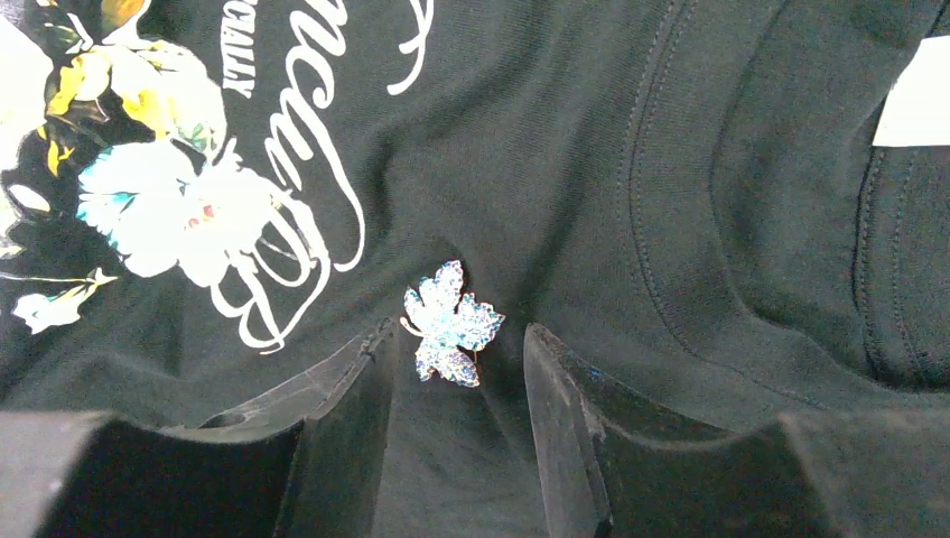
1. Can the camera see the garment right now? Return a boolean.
True
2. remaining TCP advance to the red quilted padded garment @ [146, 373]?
I can't find the red quilted padded garment in this picture.
